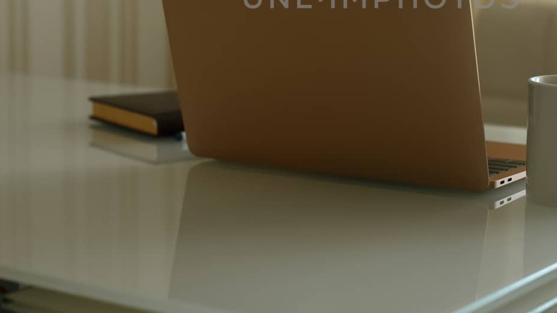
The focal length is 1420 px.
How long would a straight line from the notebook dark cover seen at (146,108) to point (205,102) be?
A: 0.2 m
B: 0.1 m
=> A
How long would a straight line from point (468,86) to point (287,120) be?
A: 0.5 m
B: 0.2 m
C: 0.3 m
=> B
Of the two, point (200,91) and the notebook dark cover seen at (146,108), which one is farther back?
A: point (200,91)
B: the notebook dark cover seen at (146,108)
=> B
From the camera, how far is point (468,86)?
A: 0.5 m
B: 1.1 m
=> B
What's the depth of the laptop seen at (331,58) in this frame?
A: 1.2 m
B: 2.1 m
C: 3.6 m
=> A
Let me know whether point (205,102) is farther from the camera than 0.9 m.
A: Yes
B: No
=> A
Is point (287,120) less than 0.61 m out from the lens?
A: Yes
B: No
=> B
